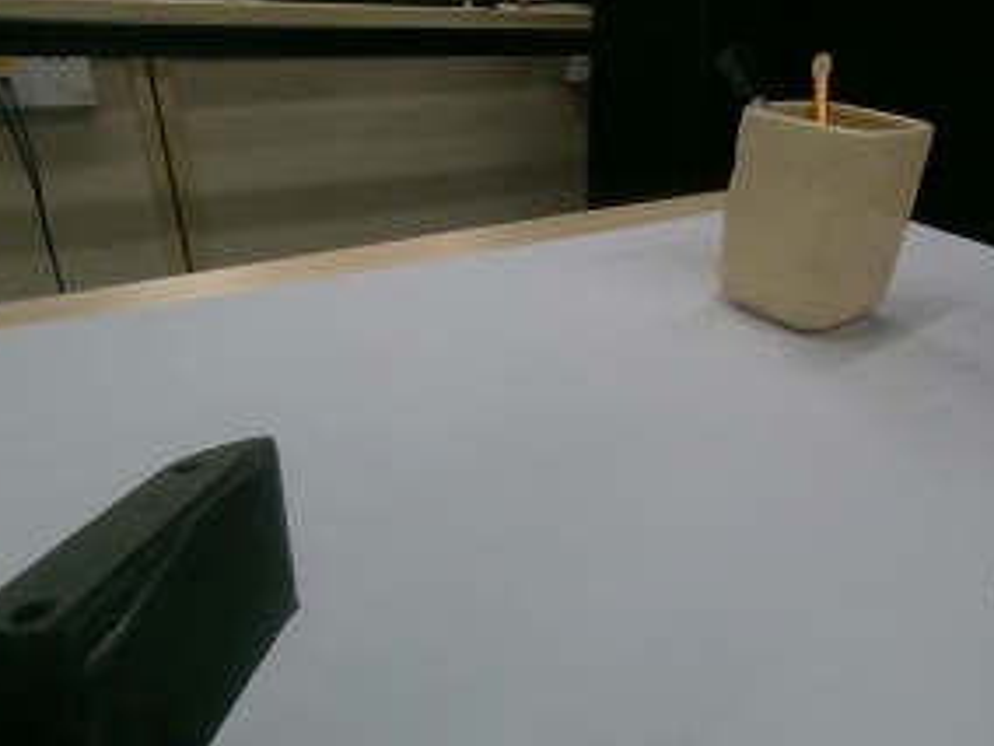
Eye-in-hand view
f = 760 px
What's the actual width across the cup?
Answer: 9.5 cm
Where along the depth axis is the cup, counting from the camera?
Answer: 38.9 cm
